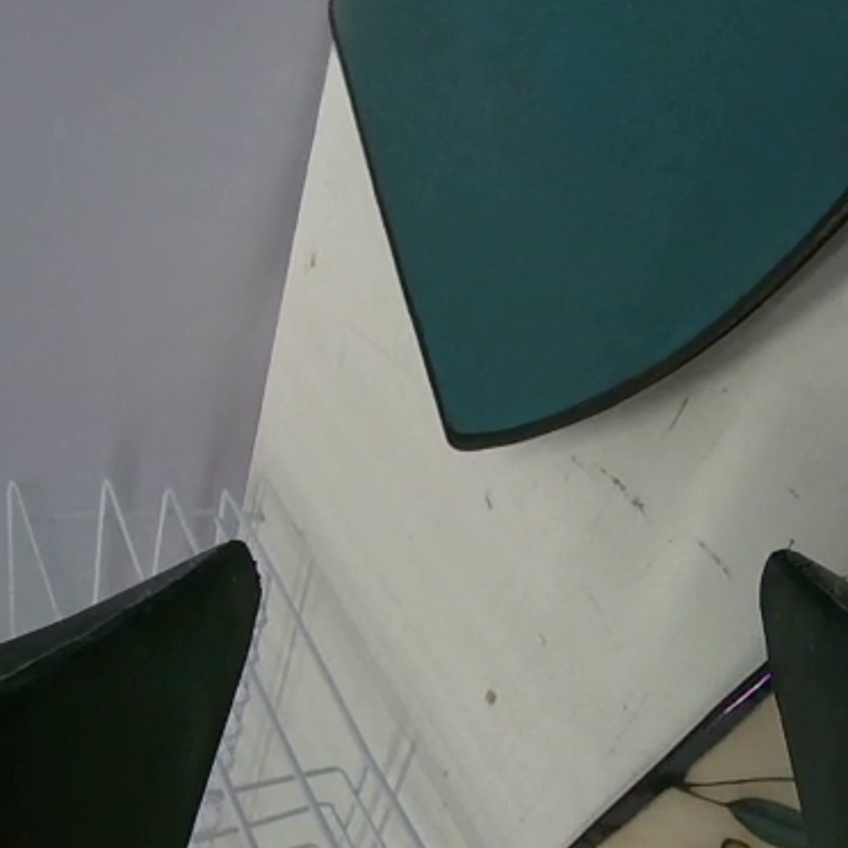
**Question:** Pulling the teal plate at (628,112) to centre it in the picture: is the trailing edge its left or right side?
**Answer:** right

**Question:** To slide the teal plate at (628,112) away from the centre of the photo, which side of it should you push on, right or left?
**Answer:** left

